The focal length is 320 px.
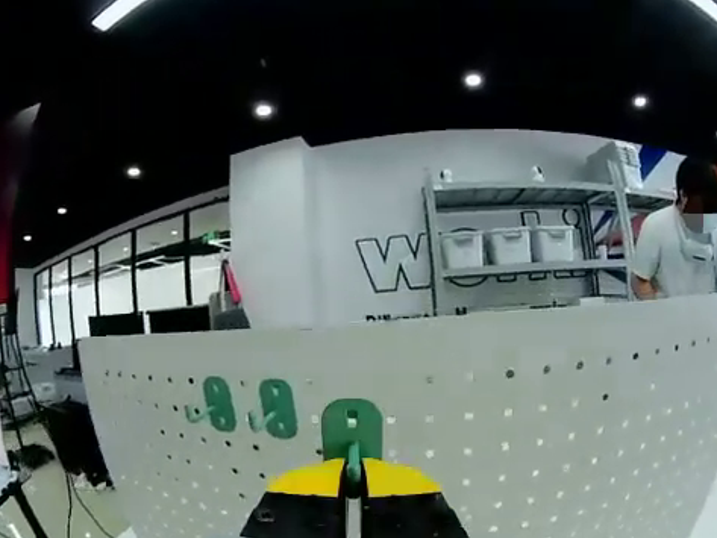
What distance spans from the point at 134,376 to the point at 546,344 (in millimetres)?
337

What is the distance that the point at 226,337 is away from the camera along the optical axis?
8.30 inches

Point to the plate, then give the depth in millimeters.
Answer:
(546, 406), 168 millimeters

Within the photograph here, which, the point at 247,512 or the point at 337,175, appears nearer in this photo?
the point at 247,512

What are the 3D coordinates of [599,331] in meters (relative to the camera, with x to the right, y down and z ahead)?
(0.159, 0.035, 0.164)

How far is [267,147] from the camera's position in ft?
8.732

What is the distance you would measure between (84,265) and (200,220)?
255.1 centimetres

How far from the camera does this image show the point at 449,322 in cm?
18.4

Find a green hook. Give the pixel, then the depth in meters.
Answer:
(350, 429), 0.114 meters

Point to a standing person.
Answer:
[682,247]

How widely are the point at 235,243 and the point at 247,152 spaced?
33.96 inches

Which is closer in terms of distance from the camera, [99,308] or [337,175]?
[337,175]

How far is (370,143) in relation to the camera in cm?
273.4

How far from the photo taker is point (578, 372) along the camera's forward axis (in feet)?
0.541

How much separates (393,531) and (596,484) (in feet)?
0.740

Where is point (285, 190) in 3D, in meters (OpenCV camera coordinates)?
(-0.599, -0.668, 2.576)

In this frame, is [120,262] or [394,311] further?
[120,262]

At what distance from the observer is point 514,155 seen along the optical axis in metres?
2.513

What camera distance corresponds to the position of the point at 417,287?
2561 millimetres

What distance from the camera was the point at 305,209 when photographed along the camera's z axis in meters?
2.549
